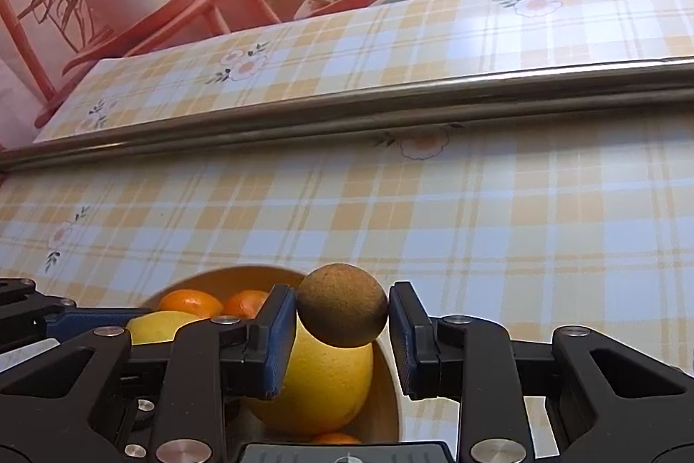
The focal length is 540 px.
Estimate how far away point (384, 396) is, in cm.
20.6
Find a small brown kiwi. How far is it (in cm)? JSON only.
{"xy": [344, 305], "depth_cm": 13.2}
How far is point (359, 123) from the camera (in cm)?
35.2
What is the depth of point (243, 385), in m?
0.093
